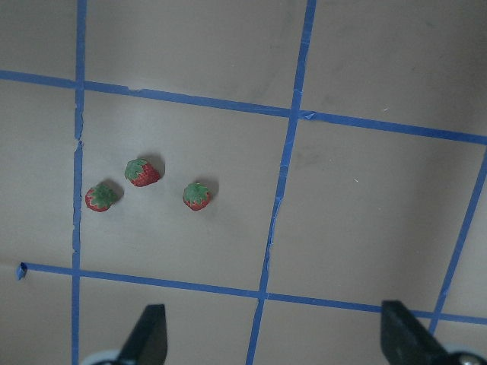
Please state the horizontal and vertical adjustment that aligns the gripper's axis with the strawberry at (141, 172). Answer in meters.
0.129 m to the left, then 0.045 m up
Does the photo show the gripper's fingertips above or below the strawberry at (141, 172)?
below
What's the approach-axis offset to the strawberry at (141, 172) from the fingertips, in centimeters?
approximately 23.4 cm
